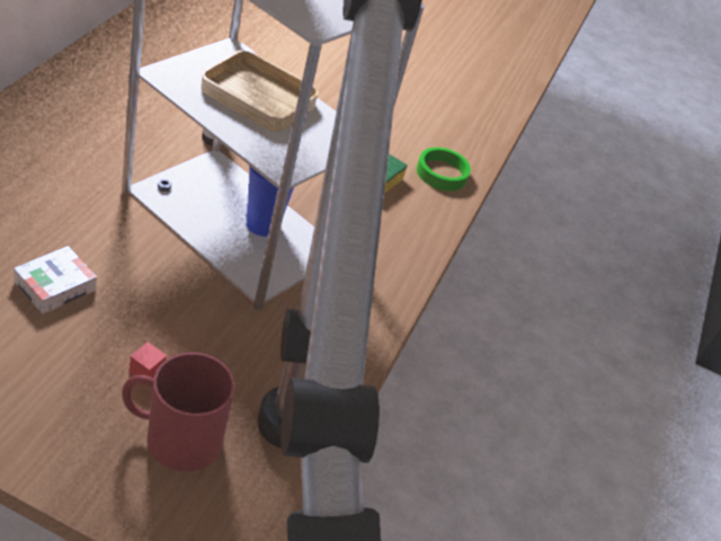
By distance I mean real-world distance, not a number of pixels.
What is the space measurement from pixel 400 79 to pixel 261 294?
1.132 feet

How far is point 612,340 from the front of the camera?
2.449 metres

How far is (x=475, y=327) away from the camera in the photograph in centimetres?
237.1

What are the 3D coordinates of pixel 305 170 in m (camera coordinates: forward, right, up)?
(1.212, -0.070, 0.128)

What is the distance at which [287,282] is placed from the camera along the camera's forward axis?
4.463 feet

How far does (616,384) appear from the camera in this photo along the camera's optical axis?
2338 mm

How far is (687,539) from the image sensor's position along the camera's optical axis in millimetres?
2050

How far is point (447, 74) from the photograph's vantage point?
1.890 metres

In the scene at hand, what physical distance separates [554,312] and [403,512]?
0.786 m

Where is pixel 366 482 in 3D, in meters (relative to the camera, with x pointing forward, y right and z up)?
(1.965, 0.013, -0.442)

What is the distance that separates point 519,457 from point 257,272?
990 millimetres

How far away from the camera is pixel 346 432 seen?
0.709 meters

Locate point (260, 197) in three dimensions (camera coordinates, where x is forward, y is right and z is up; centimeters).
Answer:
(136.0, -14.4, 10.5)

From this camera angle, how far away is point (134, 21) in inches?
48.41

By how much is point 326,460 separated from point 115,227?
76.7 cm

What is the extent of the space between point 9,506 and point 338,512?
0.516 metres

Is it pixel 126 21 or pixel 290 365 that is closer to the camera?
pixel 290 365

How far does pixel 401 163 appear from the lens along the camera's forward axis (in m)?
1.584

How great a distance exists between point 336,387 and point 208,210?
76.2 centimetres
